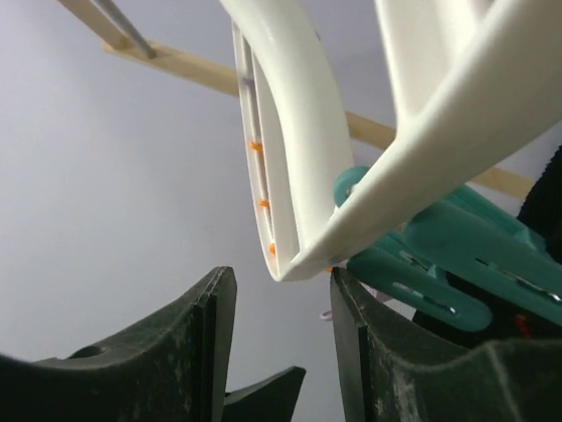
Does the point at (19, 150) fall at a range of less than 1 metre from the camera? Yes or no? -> Yes
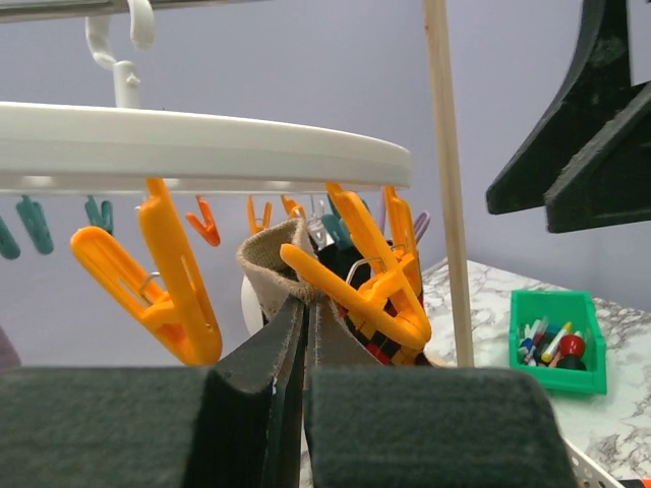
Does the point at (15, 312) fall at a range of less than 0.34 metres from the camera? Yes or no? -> No
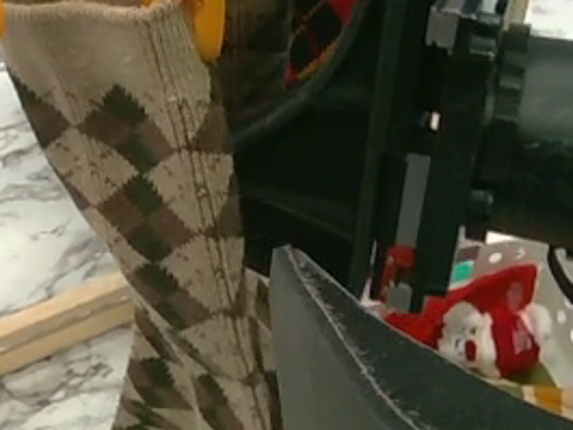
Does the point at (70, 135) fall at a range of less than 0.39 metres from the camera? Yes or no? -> Yes
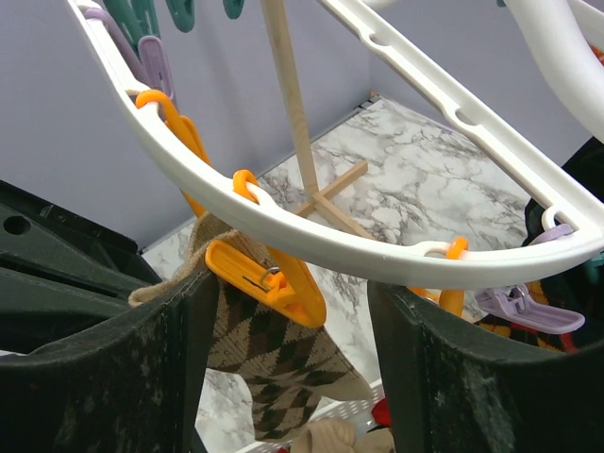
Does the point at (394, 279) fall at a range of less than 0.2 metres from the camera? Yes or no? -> Yes
